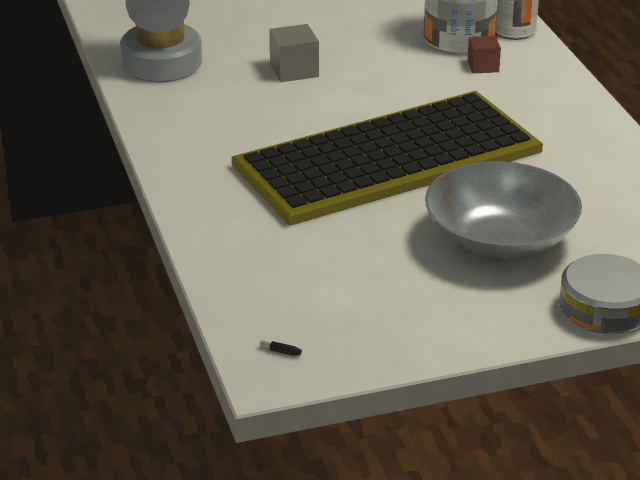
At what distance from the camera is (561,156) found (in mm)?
1800

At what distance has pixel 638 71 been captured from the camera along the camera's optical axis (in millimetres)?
3956

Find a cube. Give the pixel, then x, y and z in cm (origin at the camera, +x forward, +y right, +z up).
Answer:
(484, 54), at (194.0, 18.7, 21.1)

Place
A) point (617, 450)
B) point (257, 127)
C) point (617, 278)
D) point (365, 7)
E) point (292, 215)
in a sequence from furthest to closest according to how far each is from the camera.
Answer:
point (617, 450) > point (365, 7) > point (257, 127) > point (292, 215) > point (617, 278)

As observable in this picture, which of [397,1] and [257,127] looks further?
[397,1]

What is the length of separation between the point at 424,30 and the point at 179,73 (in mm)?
297

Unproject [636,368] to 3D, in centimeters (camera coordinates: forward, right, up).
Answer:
(303.3, 56.2, -22.8)

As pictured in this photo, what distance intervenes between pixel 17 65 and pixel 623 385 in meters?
1.28

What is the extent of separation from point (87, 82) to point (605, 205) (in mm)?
1772

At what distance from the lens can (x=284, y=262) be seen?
1.64 metres

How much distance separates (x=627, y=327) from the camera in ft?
5.04

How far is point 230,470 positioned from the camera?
2808mm

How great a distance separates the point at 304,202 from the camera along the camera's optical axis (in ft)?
5.56

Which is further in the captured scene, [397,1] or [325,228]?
[397,1]

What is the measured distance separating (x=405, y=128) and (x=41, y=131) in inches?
65.03

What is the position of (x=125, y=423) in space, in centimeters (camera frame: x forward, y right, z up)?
(290.7, -33.1, -31.2)

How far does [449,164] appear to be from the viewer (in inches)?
69.26

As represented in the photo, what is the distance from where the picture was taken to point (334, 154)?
1770mm

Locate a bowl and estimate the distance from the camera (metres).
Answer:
(503, 209), 1.700 metres
